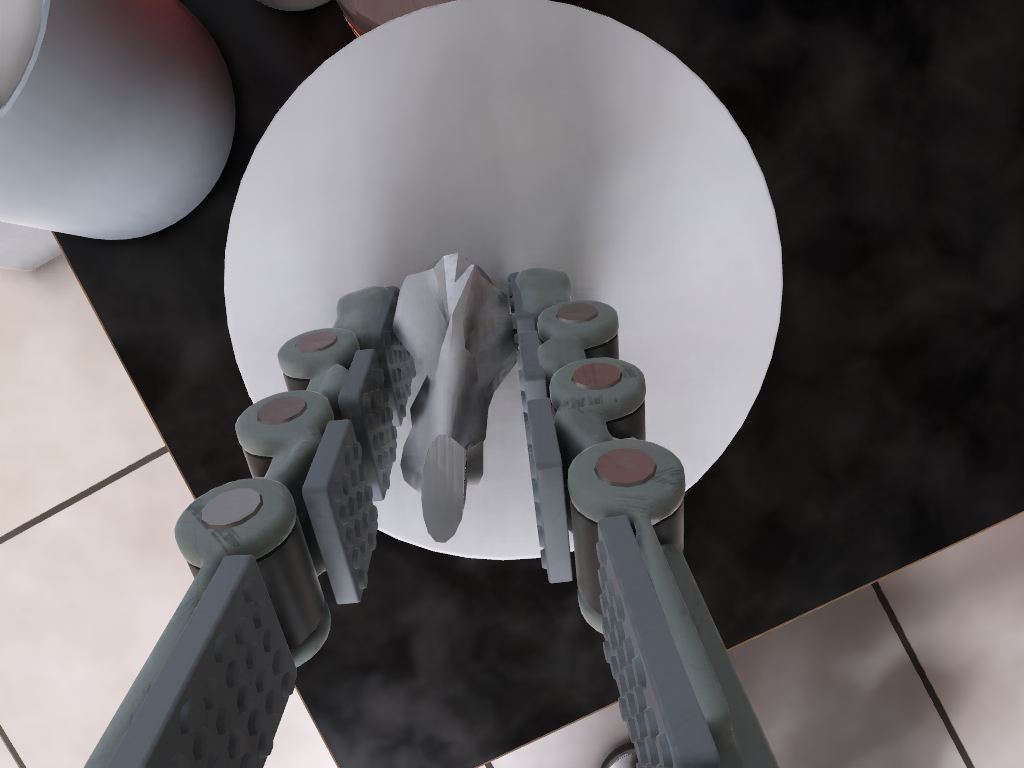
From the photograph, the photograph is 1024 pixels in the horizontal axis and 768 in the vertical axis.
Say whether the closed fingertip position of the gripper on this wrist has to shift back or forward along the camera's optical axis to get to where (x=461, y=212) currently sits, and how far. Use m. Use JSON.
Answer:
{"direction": "forward", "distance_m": 0.021}

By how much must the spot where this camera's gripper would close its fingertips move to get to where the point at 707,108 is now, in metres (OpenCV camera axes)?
(0.055, -0.059, 0.018)

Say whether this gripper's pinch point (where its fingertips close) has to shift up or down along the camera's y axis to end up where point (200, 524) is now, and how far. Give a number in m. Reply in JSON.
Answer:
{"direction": "down", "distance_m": 0.022}

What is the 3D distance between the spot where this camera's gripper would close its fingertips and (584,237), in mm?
46

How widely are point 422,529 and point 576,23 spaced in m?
0.122

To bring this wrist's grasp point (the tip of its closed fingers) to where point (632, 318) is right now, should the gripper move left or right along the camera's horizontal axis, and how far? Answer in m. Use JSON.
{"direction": "right", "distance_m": 0.039}

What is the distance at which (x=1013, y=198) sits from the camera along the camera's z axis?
343 millimetres

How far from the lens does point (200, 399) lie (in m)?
0.359

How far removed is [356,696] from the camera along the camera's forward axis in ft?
1.208

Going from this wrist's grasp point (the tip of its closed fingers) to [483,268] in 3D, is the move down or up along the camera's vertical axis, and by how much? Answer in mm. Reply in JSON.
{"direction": "up", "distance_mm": 23}

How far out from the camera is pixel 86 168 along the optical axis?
260 millimetres

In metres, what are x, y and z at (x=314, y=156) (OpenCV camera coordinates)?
(-0.046, -0.053, 0.170)

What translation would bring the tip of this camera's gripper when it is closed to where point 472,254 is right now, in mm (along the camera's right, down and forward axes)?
(2, -26, 22)

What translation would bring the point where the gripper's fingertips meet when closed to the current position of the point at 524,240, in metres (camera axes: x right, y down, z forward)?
(0.014, -0.029, 0.021)

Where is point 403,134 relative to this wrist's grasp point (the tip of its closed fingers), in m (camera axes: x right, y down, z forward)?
(-0.014, -0.053, 0.020)

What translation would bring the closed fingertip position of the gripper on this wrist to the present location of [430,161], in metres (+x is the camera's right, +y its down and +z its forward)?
(-0.008, -0.047, 0.020)

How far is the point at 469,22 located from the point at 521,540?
0.120m

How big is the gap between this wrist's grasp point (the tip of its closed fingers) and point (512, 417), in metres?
0.030

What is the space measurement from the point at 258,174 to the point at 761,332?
0.122 m

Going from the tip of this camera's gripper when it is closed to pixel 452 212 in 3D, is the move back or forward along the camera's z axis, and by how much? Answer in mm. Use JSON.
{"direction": "forward", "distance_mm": 21}
